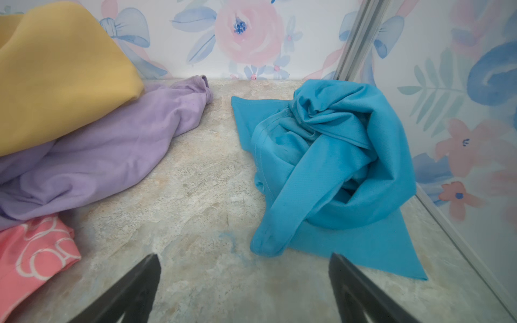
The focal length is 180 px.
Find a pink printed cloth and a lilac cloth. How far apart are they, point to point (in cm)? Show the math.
Pink printed cloth: pixel (38, 249), depth: about 14.2 cm
Lilac cloth: pixel (79, 168), depth: about 18.8 cm
Offset in the image plane: about 5.9 cm
Depth offset = 18.8 - 14.2 = 4.6 cm
Straight-line distance = sqrt(offset in the image plane^2 + depth offset^2) = sqrt(5.9^2 + 4.6^2) = 7.5 cm
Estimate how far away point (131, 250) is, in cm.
17.1
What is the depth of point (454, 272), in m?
0.173
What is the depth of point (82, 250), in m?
0.169
